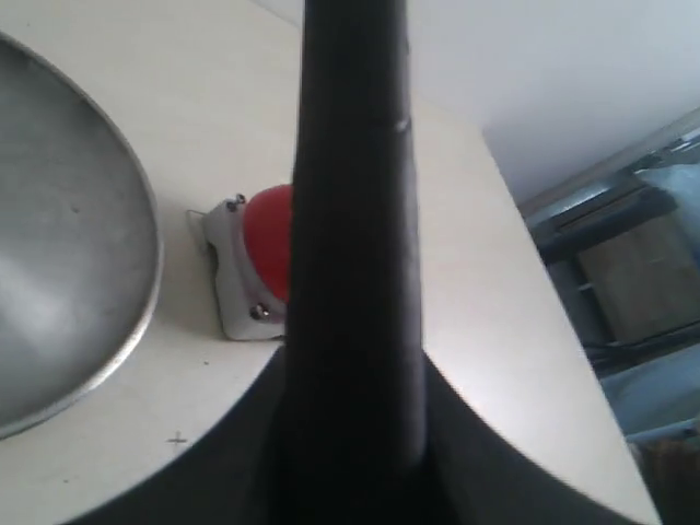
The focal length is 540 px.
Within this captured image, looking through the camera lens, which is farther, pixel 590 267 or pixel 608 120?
pixel 590 267

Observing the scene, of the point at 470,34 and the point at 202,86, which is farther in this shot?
the point at 470,34

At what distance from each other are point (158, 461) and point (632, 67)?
963 mm

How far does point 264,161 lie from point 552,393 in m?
0.442

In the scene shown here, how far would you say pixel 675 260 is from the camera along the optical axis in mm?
3007

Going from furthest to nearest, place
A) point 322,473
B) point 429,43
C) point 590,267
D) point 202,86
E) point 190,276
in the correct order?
point 590,267
point 429,43
point 202,86
point 190,276
point 322,473

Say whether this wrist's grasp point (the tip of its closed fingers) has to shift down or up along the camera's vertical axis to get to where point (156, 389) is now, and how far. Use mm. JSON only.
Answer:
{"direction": "down", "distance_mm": 40}

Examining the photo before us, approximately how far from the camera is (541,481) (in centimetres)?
6.6

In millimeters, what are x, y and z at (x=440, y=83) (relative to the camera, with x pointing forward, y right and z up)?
(777, 133, 222)

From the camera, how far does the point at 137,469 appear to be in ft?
0.766

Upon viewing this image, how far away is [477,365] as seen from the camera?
51.8 centimetres

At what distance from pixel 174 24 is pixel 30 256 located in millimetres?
242

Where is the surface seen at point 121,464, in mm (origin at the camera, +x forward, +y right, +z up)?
(229, -95, -95)

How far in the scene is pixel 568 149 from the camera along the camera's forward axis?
1154 mm

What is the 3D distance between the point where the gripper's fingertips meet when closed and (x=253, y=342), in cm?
20.7

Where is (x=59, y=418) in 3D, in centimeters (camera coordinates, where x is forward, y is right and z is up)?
(22.0, -11.7, -7.3)

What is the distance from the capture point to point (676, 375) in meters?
1.797

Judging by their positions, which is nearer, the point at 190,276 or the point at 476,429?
the point at 476,429

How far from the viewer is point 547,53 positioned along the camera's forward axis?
2.609ft

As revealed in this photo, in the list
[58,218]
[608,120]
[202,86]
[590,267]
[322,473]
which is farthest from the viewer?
[590,267]

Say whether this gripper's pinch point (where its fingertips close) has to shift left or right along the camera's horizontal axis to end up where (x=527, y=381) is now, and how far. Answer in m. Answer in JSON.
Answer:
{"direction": "right", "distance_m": 0.194}

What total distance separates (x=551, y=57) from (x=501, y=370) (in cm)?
49.9

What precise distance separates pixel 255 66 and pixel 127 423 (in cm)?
32.8

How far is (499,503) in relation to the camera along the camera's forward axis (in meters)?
0.062

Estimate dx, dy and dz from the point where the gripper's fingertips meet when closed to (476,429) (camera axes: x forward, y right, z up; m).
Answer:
(-0.041, 0.017, 0.004)

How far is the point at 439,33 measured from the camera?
2.206 feet

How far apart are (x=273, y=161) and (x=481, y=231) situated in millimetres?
374
